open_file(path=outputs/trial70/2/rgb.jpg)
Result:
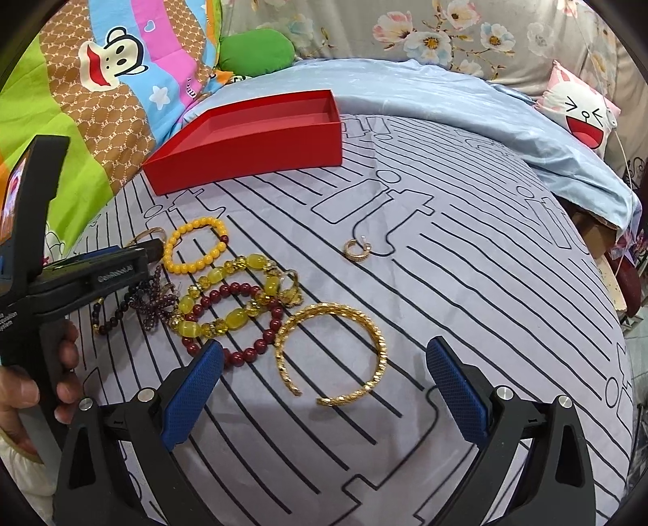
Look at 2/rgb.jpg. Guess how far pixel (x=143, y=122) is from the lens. 32.5 cm.
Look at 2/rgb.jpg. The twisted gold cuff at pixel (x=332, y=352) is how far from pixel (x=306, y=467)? 6.4 cm.
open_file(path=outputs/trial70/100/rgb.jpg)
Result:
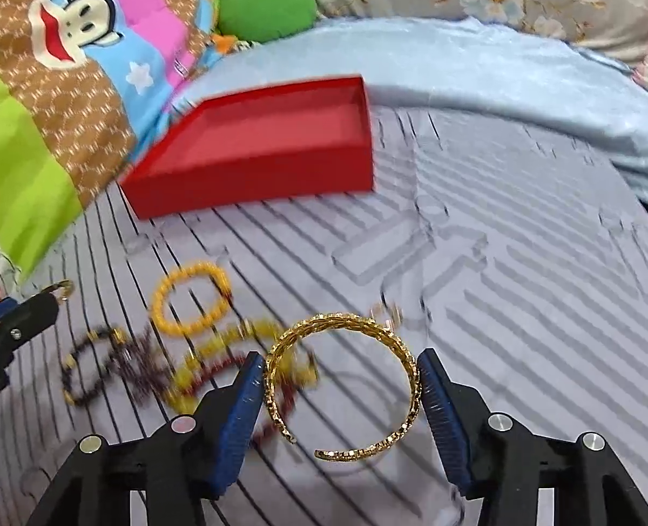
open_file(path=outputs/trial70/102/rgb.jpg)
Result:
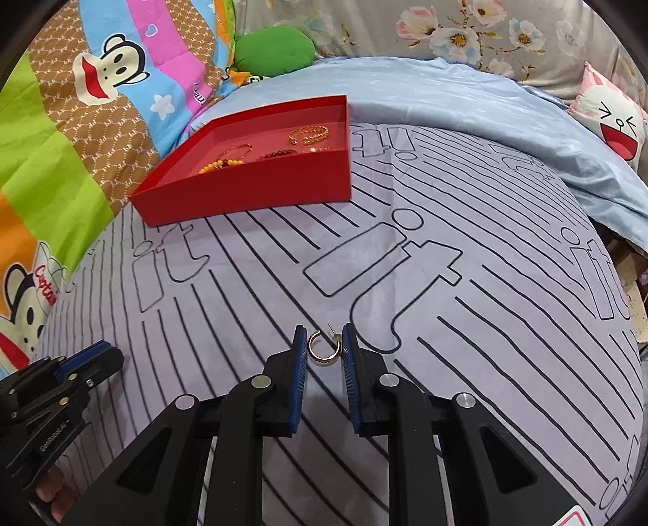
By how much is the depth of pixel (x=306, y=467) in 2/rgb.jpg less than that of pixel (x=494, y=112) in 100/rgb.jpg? 28.6 cm.
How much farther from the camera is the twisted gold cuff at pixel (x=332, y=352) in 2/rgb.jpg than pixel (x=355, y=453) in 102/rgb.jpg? 3.4 cm.
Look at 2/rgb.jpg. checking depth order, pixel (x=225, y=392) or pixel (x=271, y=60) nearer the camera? Pixel (x=225, y=392).
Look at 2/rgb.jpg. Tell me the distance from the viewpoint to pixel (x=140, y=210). 24.3 cm.
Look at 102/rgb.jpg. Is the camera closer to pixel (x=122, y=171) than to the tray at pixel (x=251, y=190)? No.
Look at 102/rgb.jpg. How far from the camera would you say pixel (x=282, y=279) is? 16.8 cm.
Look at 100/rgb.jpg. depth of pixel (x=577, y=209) 23.4 cm.
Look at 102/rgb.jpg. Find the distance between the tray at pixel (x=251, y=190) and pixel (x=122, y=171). 30.9 cm.
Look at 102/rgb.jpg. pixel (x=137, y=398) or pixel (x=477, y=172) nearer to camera Pixel (x=137, y=398).
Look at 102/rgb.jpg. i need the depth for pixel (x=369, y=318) 14.1 cm.
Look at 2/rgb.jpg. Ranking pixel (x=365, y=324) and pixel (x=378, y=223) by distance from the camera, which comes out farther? Pixel (x=378, y=223).
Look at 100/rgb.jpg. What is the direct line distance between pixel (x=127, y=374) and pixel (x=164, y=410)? 4.1 cm.
